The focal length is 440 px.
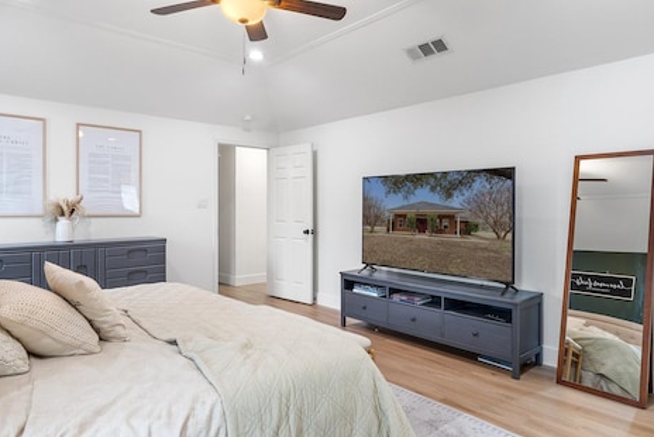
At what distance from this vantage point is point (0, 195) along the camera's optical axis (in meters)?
4.04

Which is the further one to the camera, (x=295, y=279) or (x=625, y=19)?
(x=295, y=279)

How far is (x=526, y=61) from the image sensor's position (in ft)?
11.0

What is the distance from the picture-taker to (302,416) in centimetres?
143

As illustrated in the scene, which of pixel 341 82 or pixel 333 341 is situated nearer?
pixel 333 341

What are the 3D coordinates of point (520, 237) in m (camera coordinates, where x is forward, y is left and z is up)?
(3.62, -1.59, -0.15)

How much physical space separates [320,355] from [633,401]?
2.35 m

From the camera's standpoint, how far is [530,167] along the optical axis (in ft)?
11.7

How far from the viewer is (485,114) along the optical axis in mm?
3824

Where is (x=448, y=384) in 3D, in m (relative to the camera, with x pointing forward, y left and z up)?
(3.08, -0.85, -1.15)

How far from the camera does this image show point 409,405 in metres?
2.73

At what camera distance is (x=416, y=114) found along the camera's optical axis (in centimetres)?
436

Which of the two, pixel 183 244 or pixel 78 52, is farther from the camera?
pixel 183 244

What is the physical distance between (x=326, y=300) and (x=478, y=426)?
9.83 feet

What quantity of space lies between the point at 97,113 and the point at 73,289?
11.3ft

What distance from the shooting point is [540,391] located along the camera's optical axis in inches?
118

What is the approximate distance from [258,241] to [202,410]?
5.81 metres

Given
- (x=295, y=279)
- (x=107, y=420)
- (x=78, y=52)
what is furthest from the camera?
(x=295, y=279)

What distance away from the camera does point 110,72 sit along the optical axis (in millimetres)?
4145

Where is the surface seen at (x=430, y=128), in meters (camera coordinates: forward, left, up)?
(4.25, -1.01, 0.87)

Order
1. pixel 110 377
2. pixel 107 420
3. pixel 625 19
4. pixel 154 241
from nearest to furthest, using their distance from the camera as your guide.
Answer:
1. pixel 107 420
2. pixel 110 377
3. pixel 625 19
4. pixel 154 241

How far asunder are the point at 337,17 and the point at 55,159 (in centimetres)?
338

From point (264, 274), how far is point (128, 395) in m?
5.87
